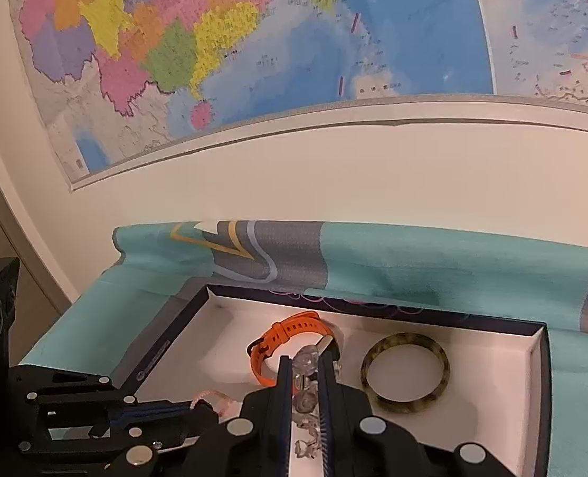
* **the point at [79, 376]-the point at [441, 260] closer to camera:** the point at [79, 376]
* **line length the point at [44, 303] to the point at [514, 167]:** 159 cm
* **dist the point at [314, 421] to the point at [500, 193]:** 21 cm
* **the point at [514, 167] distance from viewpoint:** 20 cm
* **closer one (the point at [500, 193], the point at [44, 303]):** the point at [500, 193]
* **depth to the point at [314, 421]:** 12 cm
